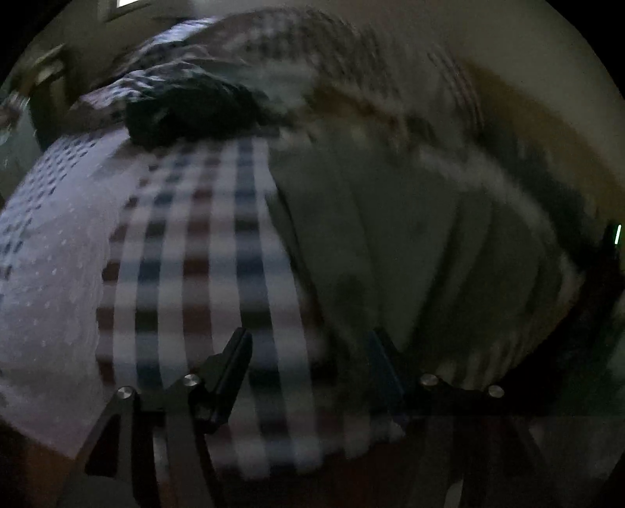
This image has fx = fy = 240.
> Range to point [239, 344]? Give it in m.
I'd say 0.102 meters.
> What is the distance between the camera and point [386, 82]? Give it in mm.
Maybe 618 millimeters.
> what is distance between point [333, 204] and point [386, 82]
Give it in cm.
Approximately 75.6 centimeters.
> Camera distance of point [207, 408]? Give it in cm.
6.8 centimeters or so.
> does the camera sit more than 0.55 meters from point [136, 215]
no
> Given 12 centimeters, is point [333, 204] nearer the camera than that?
no
